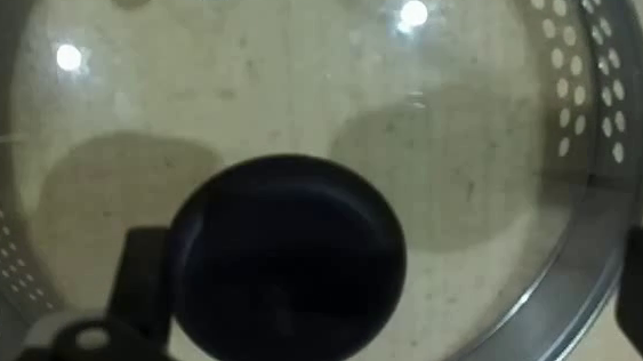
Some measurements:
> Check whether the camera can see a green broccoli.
no
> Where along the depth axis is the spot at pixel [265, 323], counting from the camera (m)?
0.183
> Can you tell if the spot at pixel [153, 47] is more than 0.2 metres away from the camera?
yes
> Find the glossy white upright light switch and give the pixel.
glossy white upright light switch not visible
